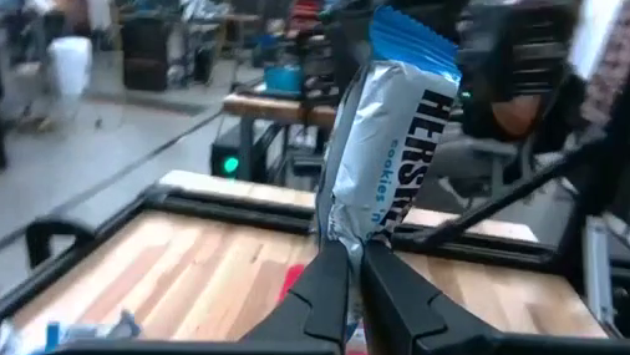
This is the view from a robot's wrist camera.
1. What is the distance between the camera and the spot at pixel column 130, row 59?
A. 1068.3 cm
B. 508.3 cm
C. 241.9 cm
B.
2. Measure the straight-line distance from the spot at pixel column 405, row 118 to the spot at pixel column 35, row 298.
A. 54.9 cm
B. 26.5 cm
A.
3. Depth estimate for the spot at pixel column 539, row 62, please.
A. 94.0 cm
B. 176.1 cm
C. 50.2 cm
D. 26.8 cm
D.
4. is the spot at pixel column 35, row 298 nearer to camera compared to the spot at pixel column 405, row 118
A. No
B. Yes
A.
